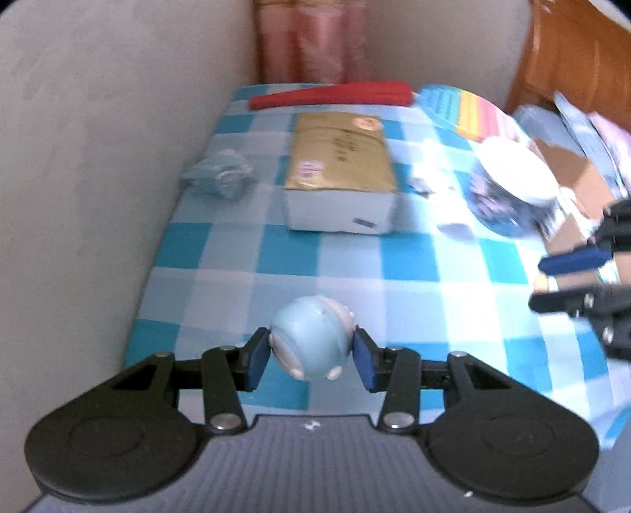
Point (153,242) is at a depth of 0.274 m.
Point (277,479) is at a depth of 0.043 m.
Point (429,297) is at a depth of 0.249 m.
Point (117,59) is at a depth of 0.157 m.
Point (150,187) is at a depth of 0.259 m.
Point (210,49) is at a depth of 0.327 m.
